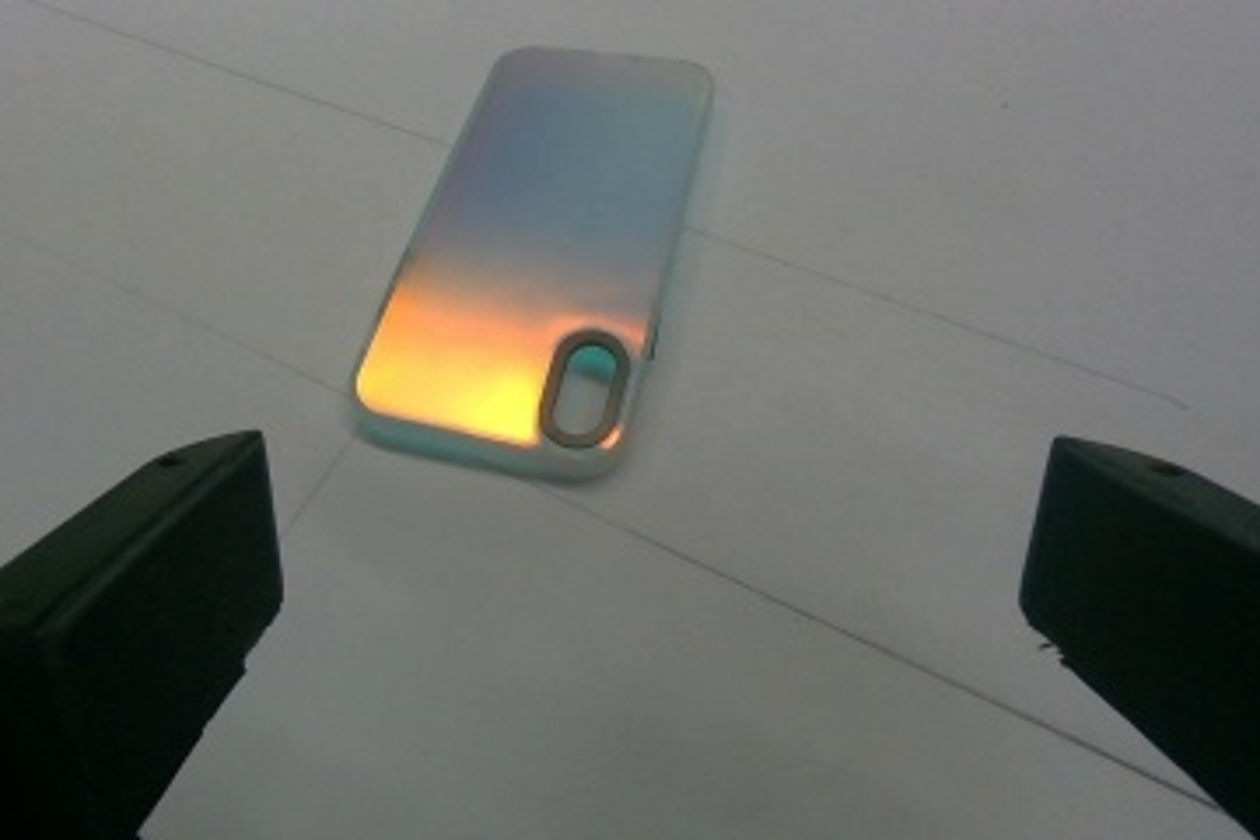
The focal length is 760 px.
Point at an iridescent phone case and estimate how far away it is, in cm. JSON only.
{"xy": [509, 351], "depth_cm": 20.9}
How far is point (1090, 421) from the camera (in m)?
0.19
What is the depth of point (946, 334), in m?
0.20
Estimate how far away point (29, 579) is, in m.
0.06
